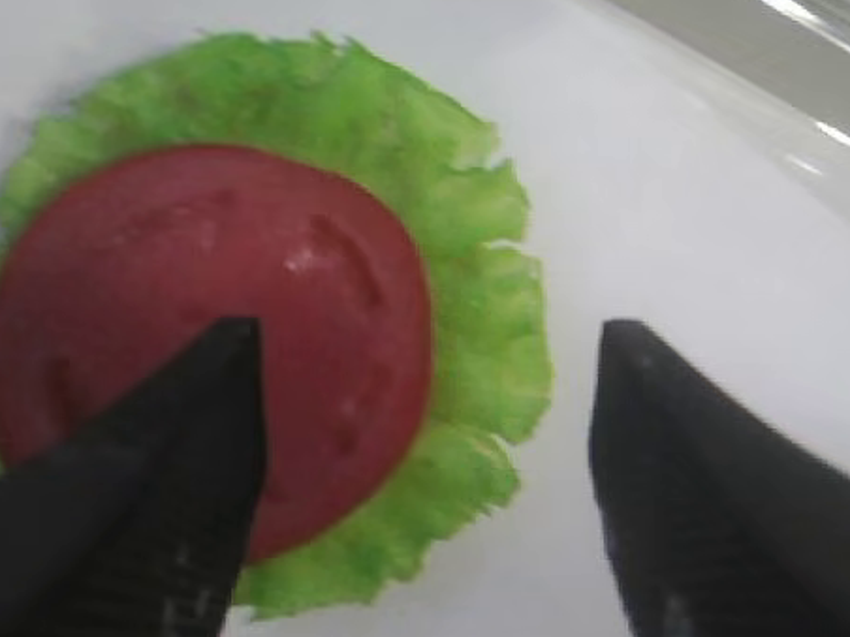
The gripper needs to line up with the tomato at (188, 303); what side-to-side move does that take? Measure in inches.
Estimate: 1.8 in to the left.
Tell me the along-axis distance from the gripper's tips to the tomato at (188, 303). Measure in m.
Estimated 0.048 m.
